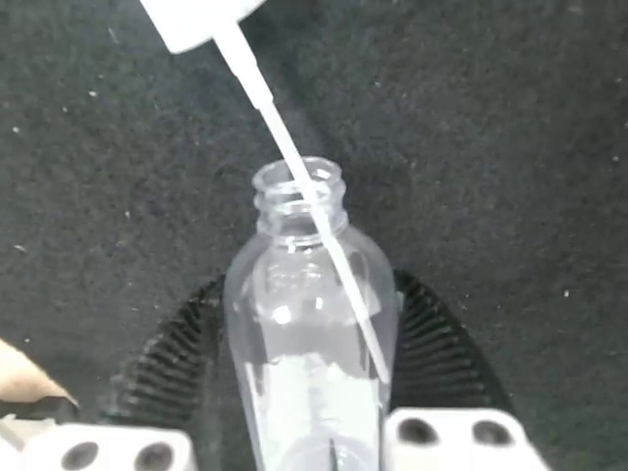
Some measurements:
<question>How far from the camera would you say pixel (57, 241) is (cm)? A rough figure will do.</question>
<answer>Approx. 13 cm.</answer>
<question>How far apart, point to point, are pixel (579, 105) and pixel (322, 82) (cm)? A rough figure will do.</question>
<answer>Approx. 6 cm.</answer>
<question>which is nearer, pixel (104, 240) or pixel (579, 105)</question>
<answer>Pixel (579, 105).</answer>
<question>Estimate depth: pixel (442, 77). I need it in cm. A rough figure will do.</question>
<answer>Approx. 11 cm.</answer>
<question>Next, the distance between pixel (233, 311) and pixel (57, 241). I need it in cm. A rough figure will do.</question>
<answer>Approx. 6 cm.</answer>
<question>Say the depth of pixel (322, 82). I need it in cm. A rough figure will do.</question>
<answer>Approx. 11 cm.</answer>
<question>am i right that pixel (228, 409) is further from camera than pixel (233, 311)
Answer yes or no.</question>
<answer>Yes.</answer>
